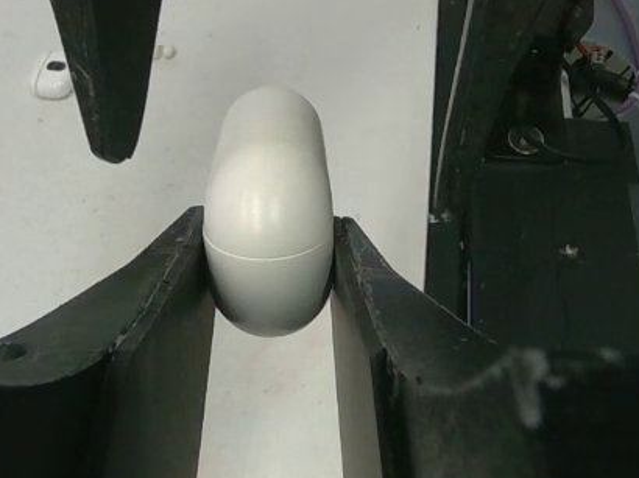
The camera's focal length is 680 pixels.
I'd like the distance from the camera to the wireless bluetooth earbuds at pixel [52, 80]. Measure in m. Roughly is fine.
~0.65 metres

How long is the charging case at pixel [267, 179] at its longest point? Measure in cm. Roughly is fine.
~5 centimetres

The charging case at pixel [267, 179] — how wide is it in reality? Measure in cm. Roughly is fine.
~2 centimetres

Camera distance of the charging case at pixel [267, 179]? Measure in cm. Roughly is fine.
~12 centimetres

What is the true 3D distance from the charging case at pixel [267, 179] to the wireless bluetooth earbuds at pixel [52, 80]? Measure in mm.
~584 millimetres

